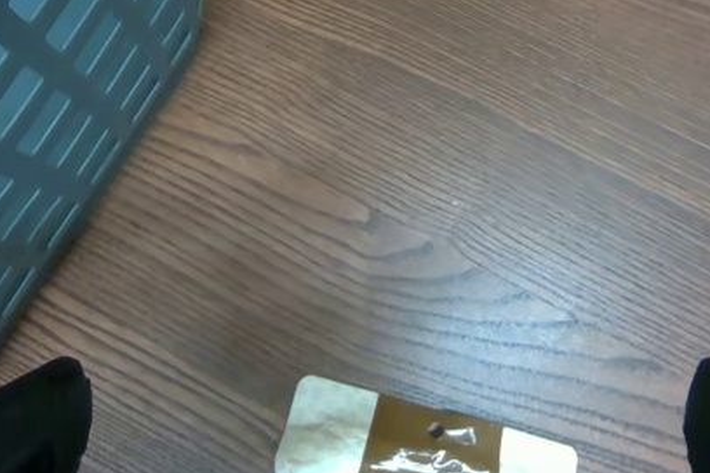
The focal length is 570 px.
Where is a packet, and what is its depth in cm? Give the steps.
Pixel: (375, 449)
Opposite edges: (282, 439), (543, 439)
Apparent span = 543 - 282 = 261 px
True span ~ 14.0 cm
Depth = focal length * true span / apparent span = 570 * 14.0 / 261 = 30.6 cm
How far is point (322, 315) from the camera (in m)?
0.316
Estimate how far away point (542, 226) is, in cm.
33.3
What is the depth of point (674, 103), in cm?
35.4
